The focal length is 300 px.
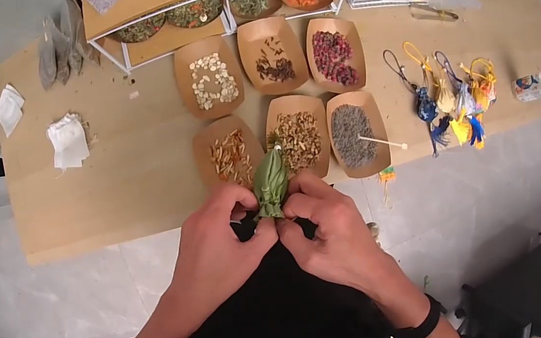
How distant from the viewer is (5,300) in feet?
3.90

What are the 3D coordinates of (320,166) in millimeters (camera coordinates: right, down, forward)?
(101, -6, 596)

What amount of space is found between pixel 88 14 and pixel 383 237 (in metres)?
1.58

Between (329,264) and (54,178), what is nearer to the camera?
(329,264)

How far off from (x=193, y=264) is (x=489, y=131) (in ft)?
2.66

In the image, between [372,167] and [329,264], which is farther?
[372,167]

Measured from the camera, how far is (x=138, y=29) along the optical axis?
536 mm

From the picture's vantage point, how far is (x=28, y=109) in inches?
22.37

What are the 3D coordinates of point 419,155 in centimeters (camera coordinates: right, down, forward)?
(34.3, -3.7, 62.4)

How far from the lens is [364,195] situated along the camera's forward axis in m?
1.40

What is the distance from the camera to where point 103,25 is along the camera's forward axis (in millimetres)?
400

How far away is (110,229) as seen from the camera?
567 millimetres

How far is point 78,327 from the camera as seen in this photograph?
1257mm

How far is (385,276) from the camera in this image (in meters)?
0.26

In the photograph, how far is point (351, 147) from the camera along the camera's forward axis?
0.60 meters

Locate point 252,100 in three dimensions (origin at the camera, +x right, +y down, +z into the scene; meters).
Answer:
(-0.035, -0.139, 0.594)

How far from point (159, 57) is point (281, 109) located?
0.911 ft

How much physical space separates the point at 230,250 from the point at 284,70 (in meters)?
0.46

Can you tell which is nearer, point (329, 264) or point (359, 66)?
point (329, 264)

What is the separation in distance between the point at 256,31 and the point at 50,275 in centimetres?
161.3

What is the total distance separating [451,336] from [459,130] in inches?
21.47
